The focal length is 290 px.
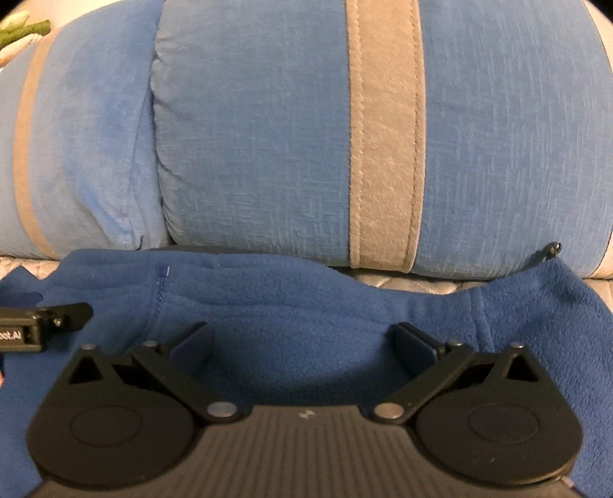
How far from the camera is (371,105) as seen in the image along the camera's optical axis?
15.1cm

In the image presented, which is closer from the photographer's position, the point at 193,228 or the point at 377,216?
the point at 377,216

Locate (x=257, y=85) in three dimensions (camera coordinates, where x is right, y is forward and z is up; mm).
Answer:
(-32, 160, 113)

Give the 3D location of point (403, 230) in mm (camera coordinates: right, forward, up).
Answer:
(63, 179, 19)

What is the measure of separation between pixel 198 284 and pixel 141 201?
131mm

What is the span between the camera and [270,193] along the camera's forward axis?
187 millimetres

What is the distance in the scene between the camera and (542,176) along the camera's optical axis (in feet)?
0.462

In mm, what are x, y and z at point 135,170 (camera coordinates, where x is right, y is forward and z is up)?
(-146, 206, 77)

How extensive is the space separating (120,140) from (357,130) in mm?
192

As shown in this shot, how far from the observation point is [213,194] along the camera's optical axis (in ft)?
0.648

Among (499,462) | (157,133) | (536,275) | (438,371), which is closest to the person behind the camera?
(499,462)

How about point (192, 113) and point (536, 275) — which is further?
point (192, 113)

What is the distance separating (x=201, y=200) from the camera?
20.3 cm

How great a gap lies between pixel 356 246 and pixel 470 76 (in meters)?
0.141

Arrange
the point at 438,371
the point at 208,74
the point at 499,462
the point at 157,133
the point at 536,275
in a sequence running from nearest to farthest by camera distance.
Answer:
the point at 499,462, the point at 438,371, the point at 536,275, the point at 208,74, the point at 157,133

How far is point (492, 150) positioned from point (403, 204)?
7.2 cm

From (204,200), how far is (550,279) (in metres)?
0.244

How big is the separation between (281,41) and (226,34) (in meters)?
0.045

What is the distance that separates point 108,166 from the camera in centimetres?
19.0

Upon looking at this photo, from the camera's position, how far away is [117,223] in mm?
207

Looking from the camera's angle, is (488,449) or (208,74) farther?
(208,74)

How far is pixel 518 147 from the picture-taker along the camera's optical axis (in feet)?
0.454

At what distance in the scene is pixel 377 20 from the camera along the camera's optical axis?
12.9cm
